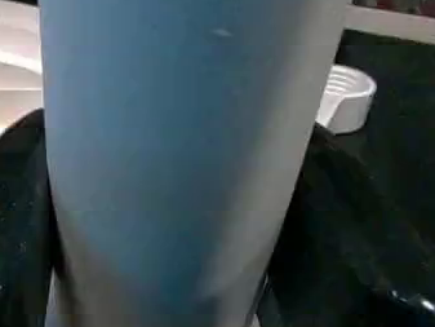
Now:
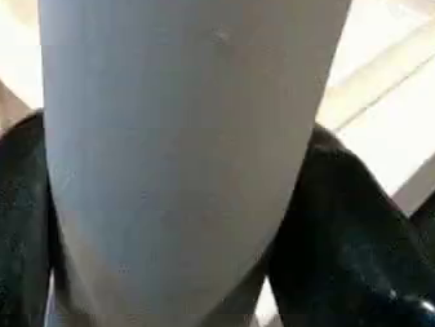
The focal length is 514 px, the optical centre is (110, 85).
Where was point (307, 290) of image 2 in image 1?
on the gripper
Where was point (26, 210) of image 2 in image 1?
on the gripper
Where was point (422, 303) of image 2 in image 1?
on the gripper
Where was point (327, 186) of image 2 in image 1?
on the gripper
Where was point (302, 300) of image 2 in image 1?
on the gripper
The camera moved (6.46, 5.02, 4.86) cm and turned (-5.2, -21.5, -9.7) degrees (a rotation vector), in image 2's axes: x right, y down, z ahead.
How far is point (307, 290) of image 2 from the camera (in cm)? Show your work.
Same point in image 1: it moves with the camera, so can't triangulate
Depth by eye: about 6.8 cm
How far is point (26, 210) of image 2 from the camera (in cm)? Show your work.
Same point in image 1: it moves with the camera, so can't triangulate
Depth by eye: about 6.6 cm
